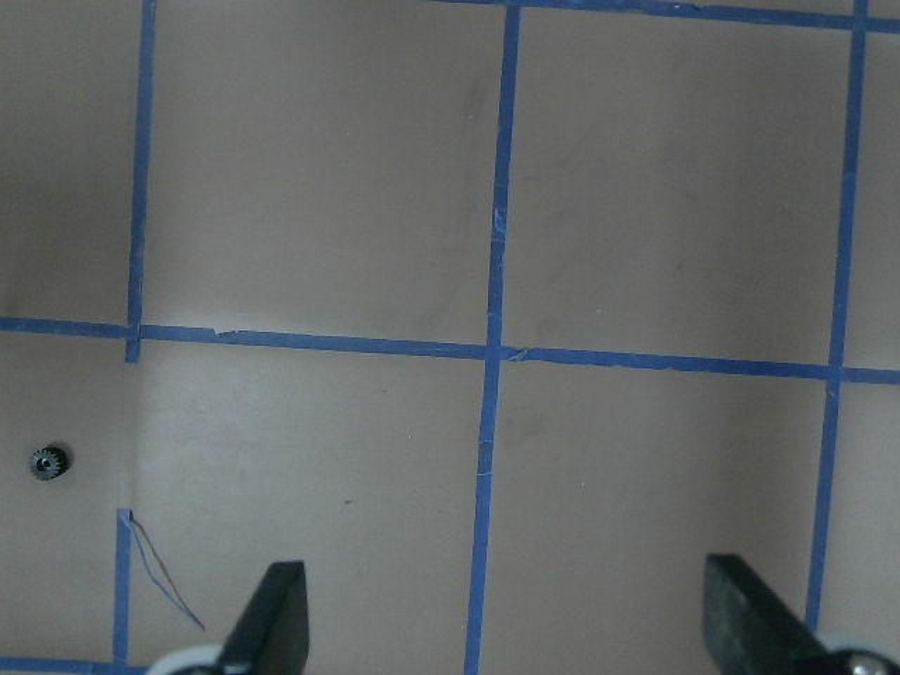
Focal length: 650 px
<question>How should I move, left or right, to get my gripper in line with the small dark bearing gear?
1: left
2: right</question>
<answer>1: left</answer>
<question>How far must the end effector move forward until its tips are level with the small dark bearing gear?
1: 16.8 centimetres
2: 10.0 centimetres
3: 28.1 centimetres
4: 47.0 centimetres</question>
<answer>3: 28.1 centimetres</answer>
